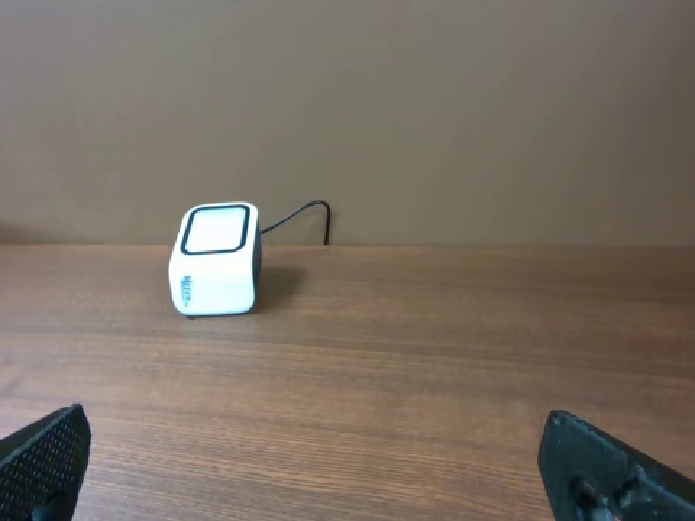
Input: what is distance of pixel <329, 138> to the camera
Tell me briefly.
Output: Estimated at 0.582 meters.
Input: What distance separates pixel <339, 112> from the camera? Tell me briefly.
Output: 0.565 meters, roughly.
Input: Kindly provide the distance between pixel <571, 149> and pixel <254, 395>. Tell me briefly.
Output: 0.440 meters
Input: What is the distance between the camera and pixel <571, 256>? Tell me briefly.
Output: Close to 0.576 meters.
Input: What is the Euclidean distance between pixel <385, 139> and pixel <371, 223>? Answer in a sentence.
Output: The distance is about 0.112 meters.
